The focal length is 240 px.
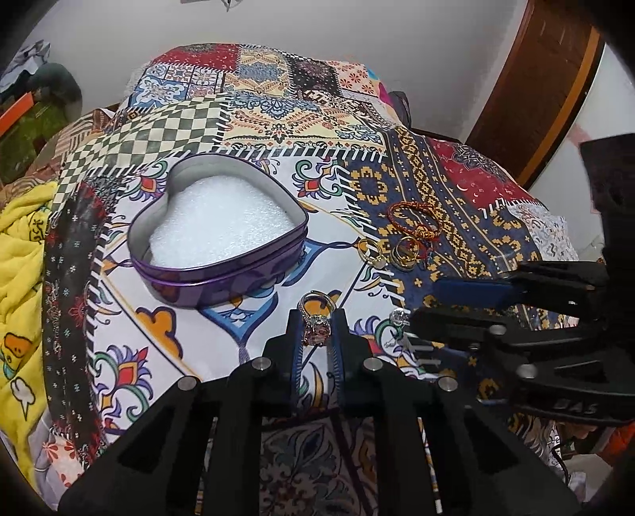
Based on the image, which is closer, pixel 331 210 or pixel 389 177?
pixel 331 210

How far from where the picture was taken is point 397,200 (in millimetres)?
231

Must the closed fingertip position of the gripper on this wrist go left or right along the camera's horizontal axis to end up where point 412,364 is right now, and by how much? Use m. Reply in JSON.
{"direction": "right", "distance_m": 0.054}

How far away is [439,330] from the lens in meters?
0.108

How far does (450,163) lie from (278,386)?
0.333 m

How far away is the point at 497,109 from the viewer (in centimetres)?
130.1

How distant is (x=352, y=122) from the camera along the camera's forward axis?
26.9 cm

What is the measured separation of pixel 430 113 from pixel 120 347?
7.080ft

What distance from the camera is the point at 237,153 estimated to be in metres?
0.196

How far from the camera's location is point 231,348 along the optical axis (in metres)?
0.106

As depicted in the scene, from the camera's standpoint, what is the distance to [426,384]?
6.8 centimetres

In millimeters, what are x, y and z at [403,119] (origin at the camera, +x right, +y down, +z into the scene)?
(546, -875, 1324)

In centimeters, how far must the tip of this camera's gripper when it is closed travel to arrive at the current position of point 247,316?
3.8

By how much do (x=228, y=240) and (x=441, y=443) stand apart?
0.424ft

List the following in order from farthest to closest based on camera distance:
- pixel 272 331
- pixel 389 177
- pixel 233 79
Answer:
pixel 233 79
pixel 389 177
pixel 272 331

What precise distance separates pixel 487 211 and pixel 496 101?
2.055m

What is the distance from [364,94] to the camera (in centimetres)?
58.8

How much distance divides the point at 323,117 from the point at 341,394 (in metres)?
0.266

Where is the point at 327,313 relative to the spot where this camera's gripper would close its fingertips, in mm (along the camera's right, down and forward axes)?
(5, -2, 6)

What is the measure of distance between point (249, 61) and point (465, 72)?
5.802 ft

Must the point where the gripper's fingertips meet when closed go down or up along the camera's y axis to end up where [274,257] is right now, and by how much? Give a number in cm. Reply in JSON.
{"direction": "up", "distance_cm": 3.4}

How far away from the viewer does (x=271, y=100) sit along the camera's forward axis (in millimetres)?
238

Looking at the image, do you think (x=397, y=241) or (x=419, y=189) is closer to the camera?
(x=397, y=241)

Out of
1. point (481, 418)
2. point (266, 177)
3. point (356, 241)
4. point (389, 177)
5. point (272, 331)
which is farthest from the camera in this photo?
point (389, 177)

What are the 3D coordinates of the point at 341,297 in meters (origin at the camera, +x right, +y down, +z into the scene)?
(0.014, 0.025, 0.147)

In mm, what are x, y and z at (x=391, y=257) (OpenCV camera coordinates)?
(55, 1, 176)

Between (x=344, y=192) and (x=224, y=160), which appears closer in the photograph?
(x=224, y=160)
